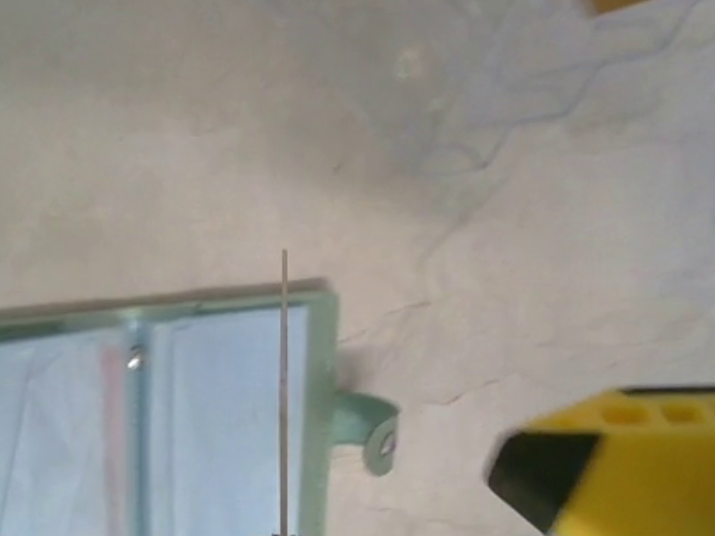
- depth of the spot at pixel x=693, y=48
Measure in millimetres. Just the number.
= 417
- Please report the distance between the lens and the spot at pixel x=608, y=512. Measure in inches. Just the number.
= 6.2
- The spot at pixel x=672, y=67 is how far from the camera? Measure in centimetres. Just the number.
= 40.3
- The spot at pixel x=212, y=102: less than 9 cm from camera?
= No
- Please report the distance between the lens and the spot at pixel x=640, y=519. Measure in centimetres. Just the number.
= 15.7
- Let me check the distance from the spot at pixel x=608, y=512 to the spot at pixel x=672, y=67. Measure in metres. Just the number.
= 0.317
